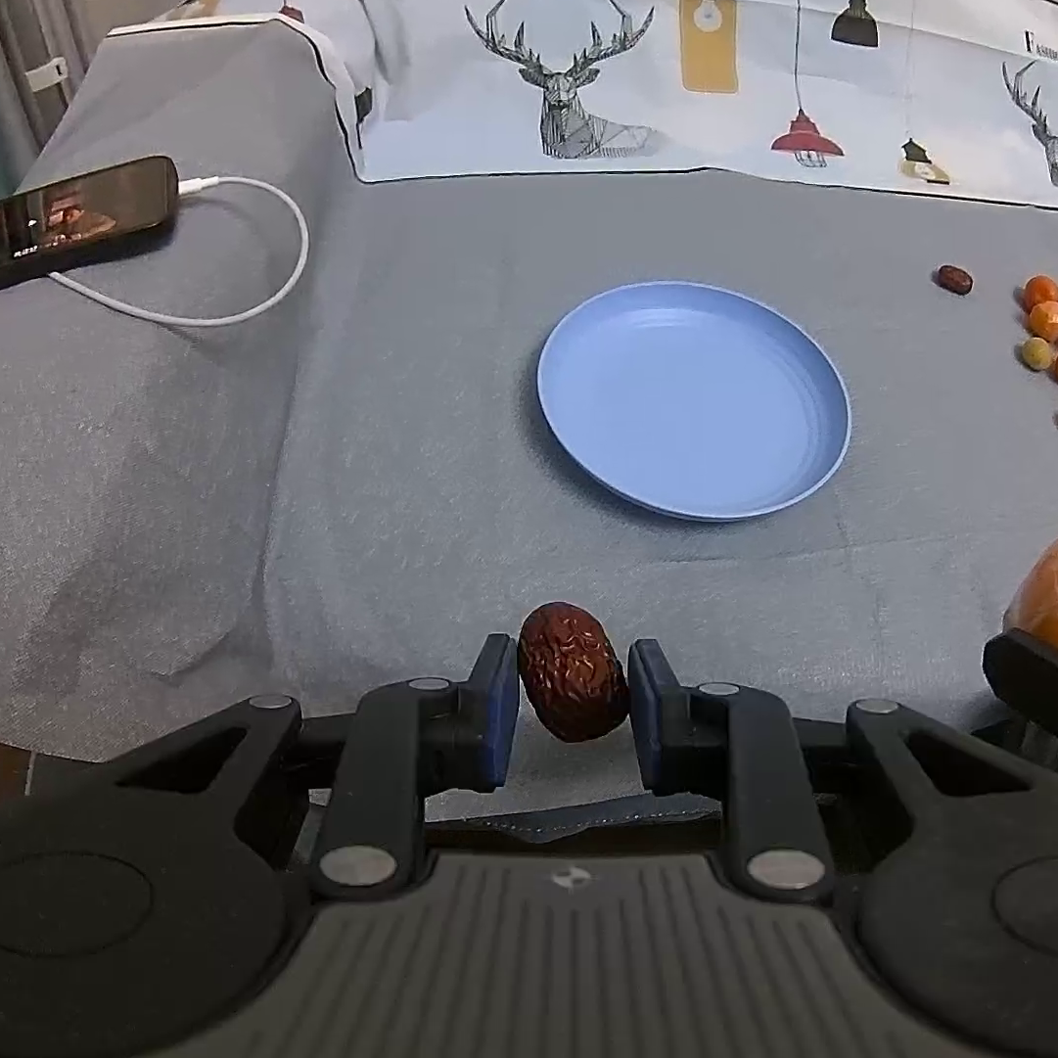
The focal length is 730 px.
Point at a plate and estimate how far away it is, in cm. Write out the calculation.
Position in the image: (687, 396)
Opposite edges: (538, 362), (849, 439)
Span in pixels = √((849 - 538)² + (439 - 362)²) = 320 px
Real span ≈ 19.9 cm
Distance from the camera = focal length × real span / span in pixels = 730 × 19.9 / 320 = 45.4 cm
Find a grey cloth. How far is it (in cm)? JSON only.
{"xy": [95, 529], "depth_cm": 23.6}
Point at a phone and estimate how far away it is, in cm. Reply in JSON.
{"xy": [116, 210], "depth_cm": 29.4}
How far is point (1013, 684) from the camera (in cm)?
13.8
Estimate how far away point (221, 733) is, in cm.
8.2
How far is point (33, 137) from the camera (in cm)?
64.3
